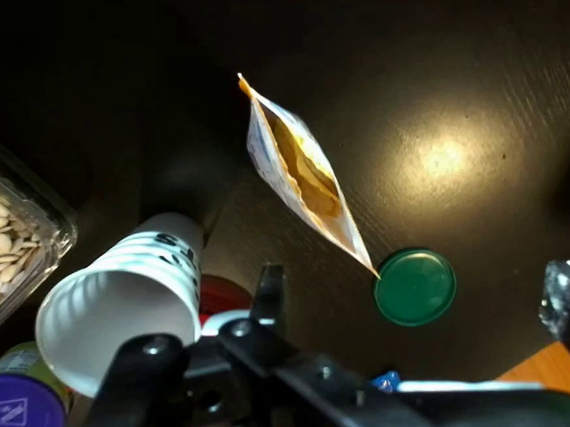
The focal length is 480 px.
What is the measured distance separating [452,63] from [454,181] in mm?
112

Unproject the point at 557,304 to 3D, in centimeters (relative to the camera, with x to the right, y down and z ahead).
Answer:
(8.6, 2.9, 14.5)

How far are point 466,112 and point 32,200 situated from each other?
15.75 inches

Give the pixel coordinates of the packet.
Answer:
[263,154]

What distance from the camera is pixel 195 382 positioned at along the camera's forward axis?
0.369ft

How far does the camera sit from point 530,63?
1.423 feet

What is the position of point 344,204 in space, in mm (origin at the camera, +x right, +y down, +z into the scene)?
(35, -5, 279)

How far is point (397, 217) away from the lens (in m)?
0.475

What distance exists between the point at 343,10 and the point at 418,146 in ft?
0.462

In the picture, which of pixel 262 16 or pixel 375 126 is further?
pixel 375 126

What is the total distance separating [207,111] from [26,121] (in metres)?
0.154

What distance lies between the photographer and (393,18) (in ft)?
1.373

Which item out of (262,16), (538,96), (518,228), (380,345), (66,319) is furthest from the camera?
(380,345)

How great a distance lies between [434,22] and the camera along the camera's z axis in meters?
0.420

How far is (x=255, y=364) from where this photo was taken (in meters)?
0.102

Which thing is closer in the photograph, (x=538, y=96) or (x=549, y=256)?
(x=538, y=96)

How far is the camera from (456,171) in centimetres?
46.2

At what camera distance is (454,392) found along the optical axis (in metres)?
0.093
